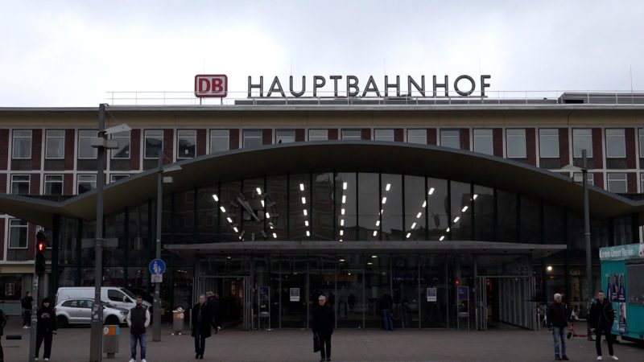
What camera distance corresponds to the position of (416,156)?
36.9 metres

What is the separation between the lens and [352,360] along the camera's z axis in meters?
21.4

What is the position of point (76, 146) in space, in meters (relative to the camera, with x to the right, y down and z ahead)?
(-16.00, -2.23, 53.00)

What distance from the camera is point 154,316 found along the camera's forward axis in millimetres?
28922

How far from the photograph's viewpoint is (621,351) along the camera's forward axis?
2389 centimetres

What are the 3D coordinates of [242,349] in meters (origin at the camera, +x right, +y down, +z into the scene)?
(-2.43, 5.16, 24.94)

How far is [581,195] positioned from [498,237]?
14.3ft

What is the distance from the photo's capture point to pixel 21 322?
45.0 meters

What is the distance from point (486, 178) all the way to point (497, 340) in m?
12.1

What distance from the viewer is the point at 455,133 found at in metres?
52.6

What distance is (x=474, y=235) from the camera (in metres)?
39.2

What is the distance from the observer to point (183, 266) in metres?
41.4

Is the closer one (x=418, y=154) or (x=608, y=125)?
(x=418, y=154)

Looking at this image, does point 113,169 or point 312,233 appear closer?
point 312,233

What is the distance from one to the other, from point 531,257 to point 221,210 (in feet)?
48.8

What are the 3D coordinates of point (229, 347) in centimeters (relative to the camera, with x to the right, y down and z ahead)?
(-293, 528, 2589)

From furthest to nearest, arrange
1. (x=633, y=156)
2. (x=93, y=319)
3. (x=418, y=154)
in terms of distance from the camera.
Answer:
1. (x=633, y=156)
2. (x=418, y=154)
3. (x=93, y=319)

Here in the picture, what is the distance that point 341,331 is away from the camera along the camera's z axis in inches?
1339

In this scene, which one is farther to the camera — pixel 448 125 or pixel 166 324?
pixel 448 125

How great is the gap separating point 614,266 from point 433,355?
25.3 feet

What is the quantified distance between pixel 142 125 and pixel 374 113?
15011 millimetres

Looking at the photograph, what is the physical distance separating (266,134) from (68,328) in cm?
1991

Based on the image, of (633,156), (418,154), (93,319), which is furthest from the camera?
(633,156)
